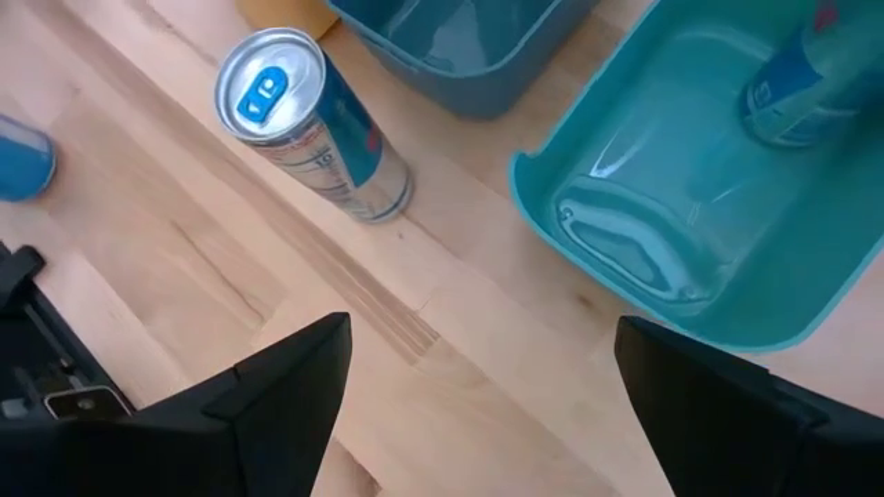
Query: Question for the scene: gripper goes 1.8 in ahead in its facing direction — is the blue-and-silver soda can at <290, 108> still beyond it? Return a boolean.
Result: true
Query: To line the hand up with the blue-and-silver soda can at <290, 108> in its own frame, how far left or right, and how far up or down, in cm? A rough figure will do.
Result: Aligning the claw with the blue-and-silver soda can at <290, 108> in the gripper's own frame takes 7 cm to the left and 5 cm up.
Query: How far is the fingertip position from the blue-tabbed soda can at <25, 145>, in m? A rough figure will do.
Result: About 0.43 m from the blue-tabbed soda can at <25, 145>.
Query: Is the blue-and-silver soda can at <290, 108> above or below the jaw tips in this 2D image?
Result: The blue-and-silver soda can at <290, 108> appears above the jaw tips in the 2D image.
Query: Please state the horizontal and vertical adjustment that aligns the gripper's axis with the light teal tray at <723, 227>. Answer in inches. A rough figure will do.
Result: To center the light teal tray at <723, 227> on the tool axis, the gripper moves 6 in to the right and 1 in down.
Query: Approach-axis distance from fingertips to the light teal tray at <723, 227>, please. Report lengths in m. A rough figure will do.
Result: 0.15 m or so.
